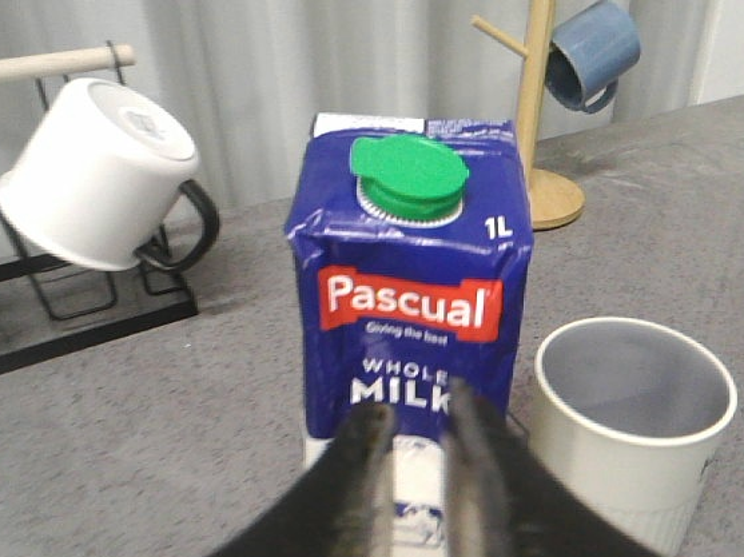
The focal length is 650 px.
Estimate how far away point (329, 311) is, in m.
0.20
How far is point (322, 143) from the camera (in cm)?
21.6
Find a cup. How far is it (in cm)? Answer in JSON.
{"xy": [633, 400], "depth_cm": 31.7}
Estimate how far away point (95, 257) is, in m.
0.41
